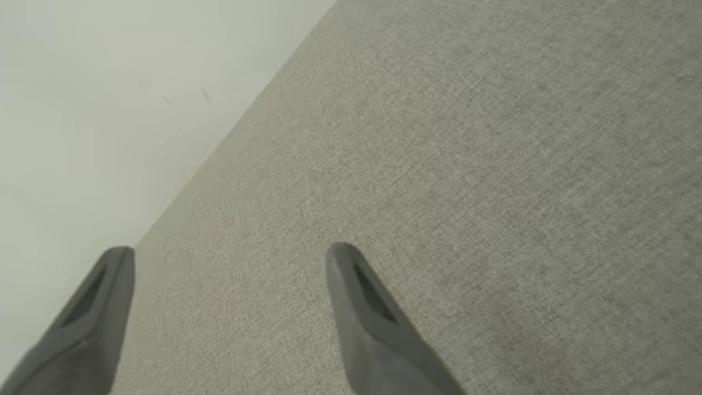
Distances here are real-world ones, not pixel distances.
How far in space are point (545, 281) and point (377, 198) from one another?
0.084 meters

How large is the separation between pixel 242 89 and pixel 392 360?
21.67 inches

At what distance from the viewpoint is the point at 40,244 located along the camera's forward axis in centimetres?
62.2

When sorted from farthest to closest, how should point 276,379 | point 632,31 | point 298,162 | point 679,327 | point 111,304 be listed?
point 298,162 > point 276,379 > point 632,31 > point 679,327 > point 111,304

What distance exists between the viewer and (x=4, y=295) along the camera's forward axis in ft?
2.132

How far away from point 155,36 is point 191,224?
11.35 inches

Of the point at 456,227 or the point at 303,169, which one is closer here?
the point at 456,227

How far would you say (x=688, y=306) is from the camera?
13.5 centimetres

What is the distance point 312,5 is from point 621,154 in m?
0.463

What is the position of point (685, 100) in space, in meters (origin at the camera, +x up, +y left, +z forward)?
(0.027, -0.096, 0.162)

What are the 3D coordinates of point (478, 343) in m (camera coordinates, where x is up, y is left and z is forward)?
(-0.047, -0.040, 0.162)

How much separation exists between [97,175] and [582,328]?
60.2 centimetres

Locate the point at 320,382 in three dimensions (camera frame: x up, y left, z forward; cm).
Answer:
(-7.5, 1.2, 19.2)

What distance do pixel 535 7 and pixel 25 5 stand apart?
51.4cm

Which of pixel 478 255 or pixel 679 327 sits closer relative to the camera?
pixel 679 327

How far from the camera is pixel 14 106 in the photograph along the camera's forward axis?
526mm

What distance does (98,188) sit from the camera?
0.604m

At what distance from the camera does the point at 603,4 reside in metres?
0.200

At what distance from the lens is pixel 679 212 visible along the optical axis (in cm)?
14.7

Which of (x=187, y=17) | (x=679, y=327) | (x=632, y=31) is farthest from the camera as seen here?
(x=187, y=17)

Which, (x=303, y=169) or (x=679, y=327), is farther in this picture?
(x=303, y=169)

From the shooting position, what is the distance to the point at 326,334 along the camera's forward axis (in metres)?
0.202

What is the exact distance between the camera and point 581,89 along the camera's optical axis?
0.187 m
